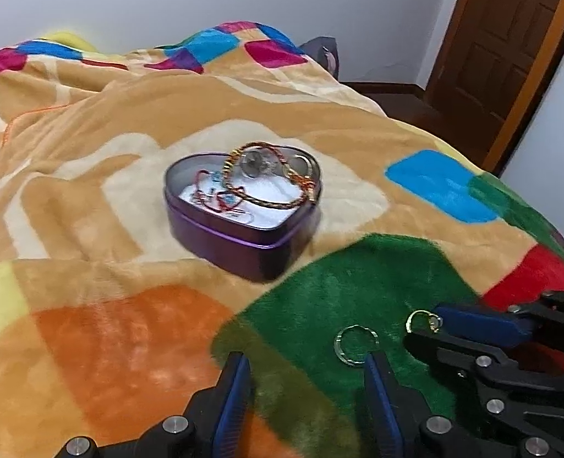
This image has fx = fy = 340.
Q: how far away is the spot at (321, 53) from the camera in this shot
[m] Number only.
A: 1.338
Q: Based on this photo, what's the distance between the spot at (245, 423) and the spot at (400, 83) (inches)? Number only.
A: 90.1
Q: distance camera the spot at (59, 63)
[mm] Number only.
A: 421
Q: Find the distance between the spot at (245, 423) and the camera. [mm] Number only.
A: 112
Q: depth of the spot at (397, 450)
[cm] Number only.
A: 6.5
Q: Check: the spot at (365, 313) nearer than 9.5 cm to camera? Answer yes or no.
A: no
